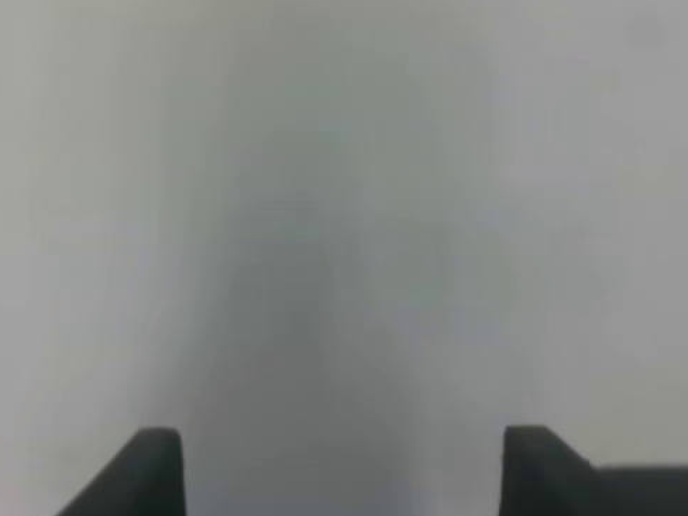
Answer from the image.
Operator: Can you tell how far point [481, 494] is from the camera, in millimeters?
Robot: Around 314 mm.
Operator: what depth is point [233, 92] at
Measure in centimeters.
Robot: Around 34.3 cm.
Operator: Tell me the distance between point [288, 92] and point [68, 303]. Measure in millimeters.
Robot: Around 119 mm.
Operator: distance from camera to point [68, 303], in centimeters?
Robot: Around 32.7 cm.
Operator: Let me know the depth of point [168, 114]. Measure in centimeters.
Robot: Around 34.1 cm.
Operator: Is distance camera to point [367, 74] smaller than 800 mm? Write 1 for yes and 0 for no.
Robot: 1
